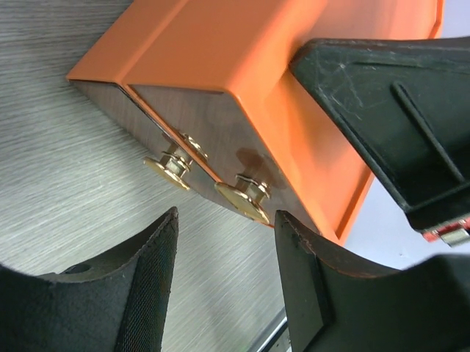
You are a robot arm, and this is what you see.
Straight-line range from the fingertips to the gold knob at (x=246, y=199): 12 millimeters.
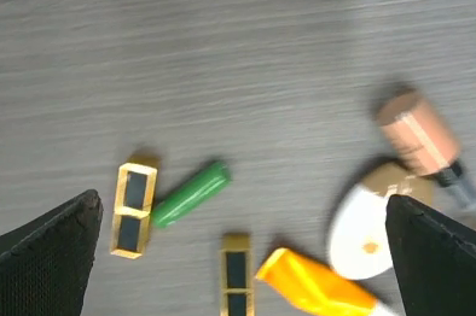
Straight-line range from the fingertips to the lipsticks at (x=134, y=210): 218 millimeters.
